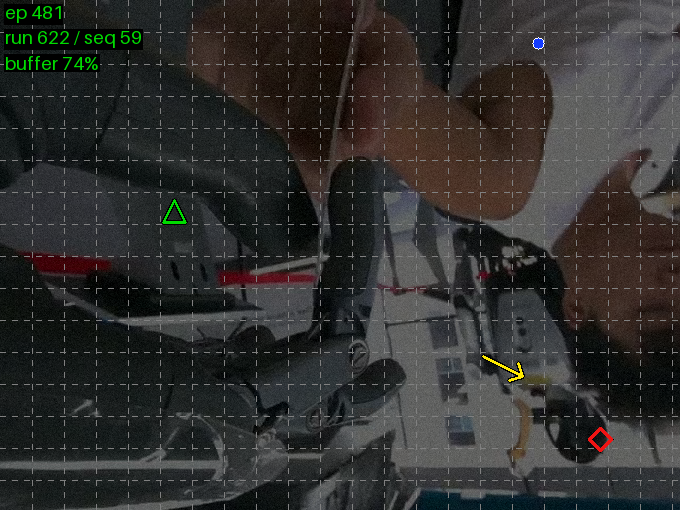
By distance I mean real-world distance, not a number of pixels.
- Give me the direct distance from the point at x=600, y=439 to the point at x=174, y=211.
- 151 cm
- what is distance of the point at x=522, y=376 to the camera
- 158 cm
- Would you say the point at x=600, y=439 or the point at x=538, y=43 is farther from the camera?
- The point at x=600, y=439
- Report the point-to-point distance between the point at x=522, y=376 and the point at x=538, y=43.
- 127 cm
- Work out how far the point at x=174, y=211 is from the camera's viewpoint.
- 110 cm
